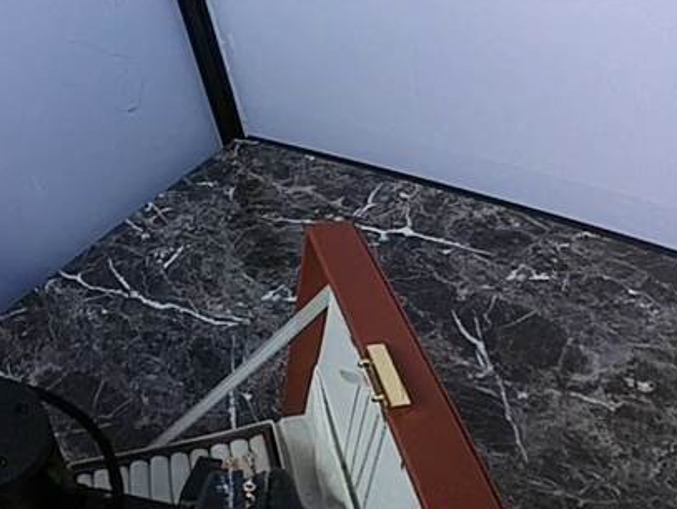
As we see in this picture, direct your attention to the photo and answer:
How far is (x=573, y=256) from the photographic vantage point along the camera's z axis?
0.562 metres

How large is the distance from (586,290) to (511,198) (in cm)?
17.7

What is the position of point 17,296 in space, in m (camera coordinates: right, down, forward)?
(-0.432, 0.065, 0.687)

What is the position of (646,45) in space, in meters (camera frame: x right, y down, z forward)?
(0.295, -0.184, 0.458)

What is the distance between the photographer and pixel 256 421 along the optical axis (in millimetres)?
474

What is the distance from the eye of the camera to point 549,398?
0.447m

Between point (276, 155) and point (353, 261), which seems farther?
point (276, 155)

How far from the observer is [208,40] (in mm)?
802

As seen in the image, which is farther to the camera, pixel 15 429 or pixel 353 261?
pixel 353 261

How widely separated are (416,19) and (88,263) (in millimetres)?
497

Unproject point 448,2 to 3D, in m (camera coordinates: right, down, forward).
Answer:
(0.123, -0.261, 0.557)

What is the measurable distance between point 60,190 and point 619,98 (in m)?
0.687

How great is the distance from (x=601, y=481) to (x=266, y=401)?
28.7cm

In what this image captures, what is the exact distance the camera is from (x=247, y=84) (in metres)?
0.830

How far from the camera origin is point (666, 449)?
38.7cm

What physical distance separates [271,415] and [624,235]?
0.426 m

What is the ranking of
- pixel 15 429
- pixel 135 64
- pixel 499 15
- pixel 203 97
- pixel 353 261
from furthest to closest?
pixel 203 97 > pixel 135 64 > pixel 499 15 > pixel 353 261 > pixel 15 429

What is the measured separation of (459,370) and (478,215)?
8.48 inches

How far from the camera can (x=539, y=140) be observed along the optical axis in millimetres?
595

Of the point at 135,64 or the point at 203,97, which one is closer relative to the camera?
the point at 135,64

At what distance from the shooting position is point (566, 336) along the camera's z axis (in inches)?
19.31

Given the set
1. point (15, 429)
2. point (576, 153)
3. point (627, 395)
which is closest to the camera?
point (15, 429)

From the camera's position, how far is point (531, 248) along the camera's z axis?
1.916 feet
